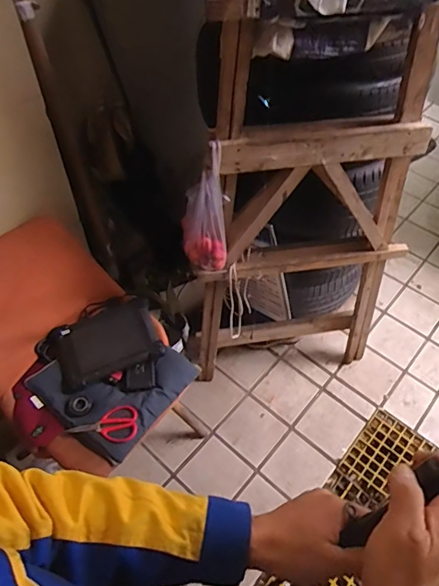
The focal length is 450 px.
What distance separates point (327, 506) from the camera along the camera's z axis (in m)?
0.456

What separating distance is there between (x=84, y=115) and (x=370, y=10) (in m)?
0.869

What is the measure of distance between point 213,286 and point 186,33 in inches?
32.68

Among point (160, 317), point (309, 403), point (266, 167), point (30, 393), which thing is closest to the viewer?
point (266, 167)

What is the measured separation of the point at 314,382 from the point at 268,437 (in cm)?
30.2

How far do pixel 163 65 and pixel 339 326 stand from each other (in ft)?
3.780

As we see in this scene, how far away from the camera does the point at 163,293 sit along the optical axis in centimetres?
177.3

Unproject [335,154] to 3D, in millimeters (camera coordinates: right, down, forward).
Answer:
(303, -363, 1182)

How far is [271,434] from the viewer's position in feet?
5.664

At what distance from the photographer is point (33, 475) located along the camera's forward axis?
44.9cm

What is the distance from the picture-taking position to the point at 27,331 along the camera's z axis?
4.462 ft

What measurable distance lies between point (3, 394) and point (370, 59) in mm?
1335

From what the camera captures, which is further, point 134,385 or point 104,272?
point 104,272

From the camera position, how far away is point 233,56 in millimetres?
1007

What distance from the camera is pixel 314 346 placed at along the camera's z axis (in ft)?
6.360

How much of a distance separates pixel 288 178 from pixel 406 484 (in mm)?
964

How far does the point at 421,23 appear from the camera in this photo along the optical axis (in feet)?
3.277

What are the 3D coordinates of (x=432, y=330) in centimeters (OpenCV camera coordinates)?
(94.1, 16.4, 199.7)

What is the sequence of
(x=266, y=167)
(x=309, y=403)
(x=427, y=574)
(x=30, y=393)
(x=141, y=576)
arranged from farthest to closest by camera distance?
(x=309, y=403), (x=30, y=393), (x=266, y=167), (x=141, y=576), (x=427, y=574)

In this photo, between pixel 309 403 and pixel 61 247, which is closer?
pixel 61 247

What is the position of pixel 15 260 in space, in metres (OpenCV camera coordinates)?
(-0.589, -0.093, 1.306)

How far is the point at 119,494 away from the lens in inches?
17.73

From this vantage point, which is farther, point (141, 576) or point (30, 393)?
point (30, 393)
